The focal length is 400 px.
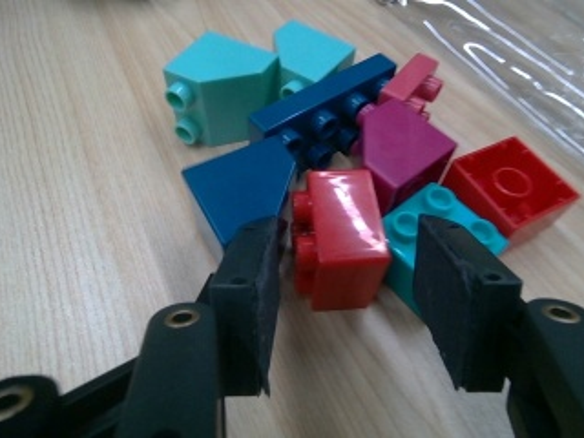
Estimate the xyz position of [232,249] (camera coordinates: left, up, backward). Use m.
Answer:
(0.012, -0.006, -0.080)

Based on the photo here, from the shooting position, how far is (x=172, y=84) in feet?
0.470

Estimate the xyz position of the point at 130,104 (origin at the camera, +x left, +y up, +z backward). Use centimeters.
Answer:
(7.0, 4.9, -17.5)

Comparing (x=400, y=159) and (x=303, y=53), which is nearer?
(x=400, y=159)

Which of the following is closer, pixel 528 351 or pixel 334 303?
pixel 528 351

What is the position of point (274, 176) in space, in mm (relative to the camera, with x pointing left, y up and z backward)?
(5, 12, -111)

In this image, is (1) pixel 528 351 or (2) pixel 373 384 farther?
(2) pixel 373 384

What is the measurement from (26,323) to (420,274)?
0.371 ft

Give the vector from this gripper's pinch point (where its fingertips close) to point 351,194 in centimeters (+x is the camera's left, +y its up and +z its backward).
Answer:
(-0.2, 1.4, -0.1)

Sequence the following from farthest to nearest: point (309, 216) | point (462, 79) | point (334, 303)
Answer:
point (462, 79), point (334, 303), point (309, 216)

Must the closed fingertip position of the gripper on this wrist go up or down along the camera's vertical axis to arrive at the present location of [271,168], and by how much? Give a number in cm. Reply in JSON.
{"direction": "up", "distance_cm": 2.1}

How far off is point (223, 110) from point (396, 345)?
0.337 feet

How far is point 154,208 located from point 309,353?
0.075 m

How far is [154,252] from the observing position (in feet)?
0.443

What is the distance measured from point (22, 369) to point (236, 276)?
3.28 inches

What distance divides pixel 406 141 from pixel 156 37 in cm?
14.8

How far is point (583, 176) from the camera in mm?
161

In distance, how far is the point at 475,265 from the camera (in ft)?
0.234

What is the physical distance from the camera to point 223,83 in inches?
5.54

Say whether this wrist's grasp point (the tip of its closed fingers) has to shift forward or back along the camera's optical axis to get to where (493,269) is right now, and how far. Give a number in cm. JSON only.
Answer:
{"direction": "back", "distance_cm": 4.2}

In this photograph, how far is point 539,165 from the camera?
0.134 meters

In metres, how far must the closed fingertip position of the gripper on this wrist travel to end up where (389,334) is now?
0.034

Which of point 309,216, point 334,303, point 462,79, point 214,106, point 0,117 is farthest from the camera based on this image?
point 462,79

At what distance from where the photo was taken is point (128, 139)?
164 millimetres

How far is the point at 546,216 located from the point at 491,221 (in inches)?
0.70

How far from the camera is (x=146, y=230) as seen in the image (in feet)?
0.459

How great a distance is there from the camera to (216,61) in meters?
0.145
